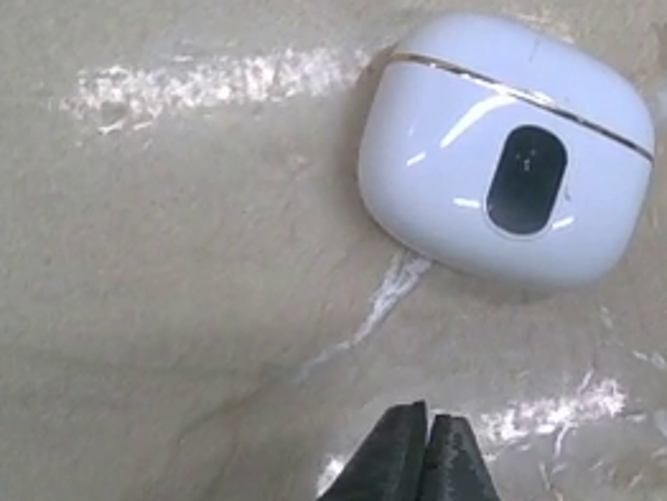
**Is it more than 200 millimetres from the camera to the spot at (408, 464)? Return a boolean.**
false

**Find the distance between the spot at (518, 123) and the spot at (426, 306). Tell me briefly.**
Straight line: 41 millimetres.

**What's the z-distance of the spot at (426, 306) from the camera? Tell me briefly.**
189 millimetres, roughly.

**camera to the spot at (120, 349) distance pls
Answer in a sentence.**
That's 177 millimetres.

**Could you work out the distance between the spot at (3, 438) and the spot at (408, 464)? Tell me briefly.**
Looks like 85 millimetres.

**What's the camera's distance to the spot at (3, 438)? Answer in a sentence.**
The depth is 172 millimetres.

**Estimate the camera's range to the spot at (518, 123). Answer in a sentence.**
That's 168 millimetres.

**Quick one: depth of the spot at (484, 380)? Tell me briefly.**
About 191 millimetres.

